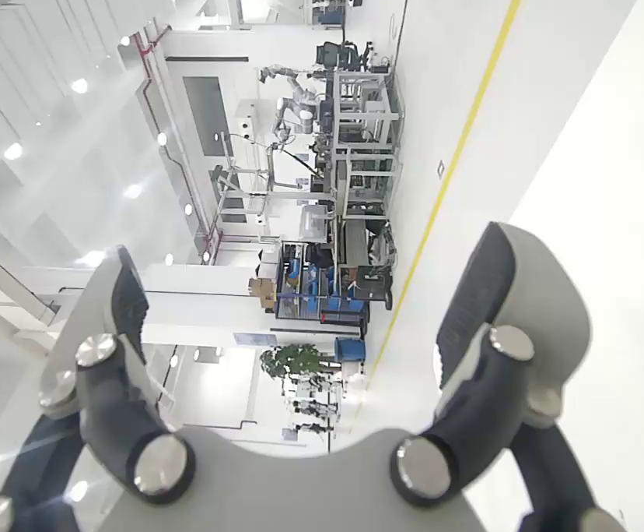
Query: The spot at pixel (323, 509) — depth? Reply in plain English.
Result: Around 0.06 metres.
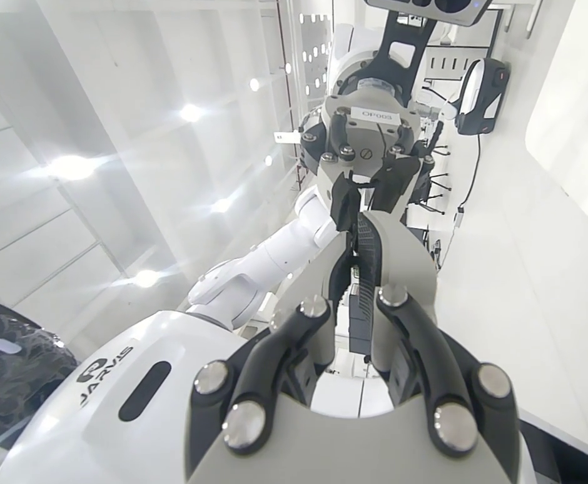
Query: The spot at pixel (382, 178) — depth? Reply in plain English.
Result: Around 0.16 metres.
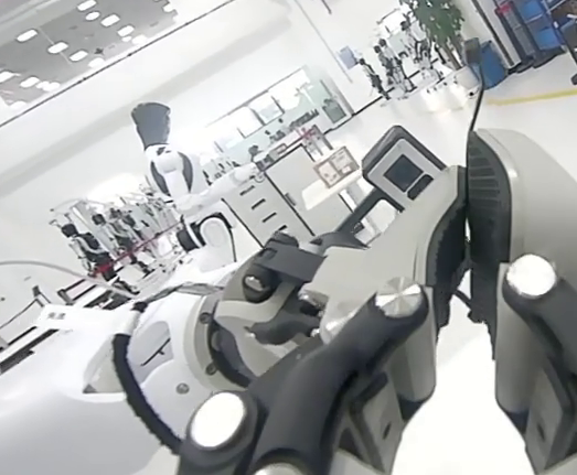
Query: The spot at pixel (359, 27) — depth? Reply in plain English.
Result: Around 6.54 metres.
